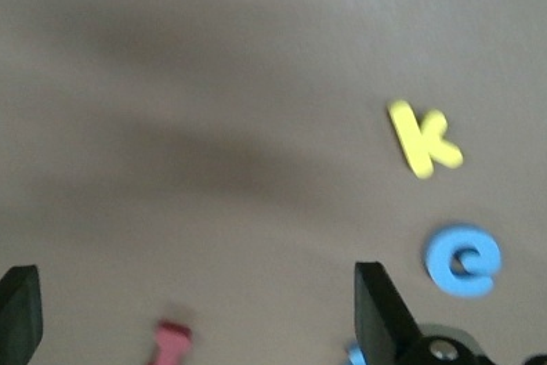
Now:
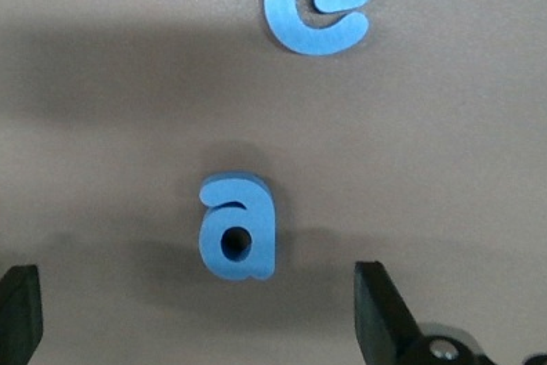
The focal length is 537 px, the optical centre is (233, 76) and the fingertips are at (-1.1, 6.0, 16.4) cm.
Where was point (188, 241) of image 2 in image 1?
out of view
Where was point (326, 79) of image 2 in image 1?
[453, 307]
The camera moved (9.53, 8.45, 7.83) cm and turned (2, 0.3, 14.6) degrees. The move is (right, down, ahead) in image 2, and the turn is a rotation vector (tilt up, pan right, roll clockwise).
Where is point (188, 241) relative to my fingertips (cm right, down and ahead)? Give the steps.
Same point in image 1: out of view, so can't triangulate
Estimated depth ≈ 17.2 cm
Right of the camera = (x - centre x) · depth / focal length = (188 - 233) · 17.2 / 537 = -1.4 cm
Down from the camera = (y - centre y) · depth / focal length = (241 - 76) · 17.2 / 537 = 5.3 cm
From the fingertips = (right, down, depth) - fingertips = (-1.4, 5.3, 17.2) - (-1.1, 6.0, 16.4) = (-0.3, -0.7, 0.8) cm
Between the fingers? maybe
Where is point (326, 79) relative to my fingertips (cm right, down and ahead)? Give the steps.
Same point in image 1: (453, 307)
Lens distortion: small
Corrected for the turn = (453, 307) rotated by (-2, -0.3, -14.6) degrees = (507, 265)
Parallax in y = 265 - 79 = 186 px
Pixels from centre = 265 - 76 = 189 px
Depth = (focal length · move down - pixels from centre · move ahead) / parallax = (537 · 8.45 - 189 · 7.83) / 186 = (4537.65 - 1479.87) / 186 = 3057.78 / 186 = 16.4 cm
Right of the camera = (x - centre x) · depth / focal length = (326 - 233) · 16.4 / 537 = 2.8 cm
Down from the camera = (y - centre y) · depth / focal length = (79 - 76) · 16.4 / 537 = 0.1 cm
From the fingertips = (right, down, depth) - fingertips = (2.8, 0.1, 16.4) - (-1.1, 6.0, 16.4) = (3.9, -5.9, 0.0) cm
Between the fingers? no
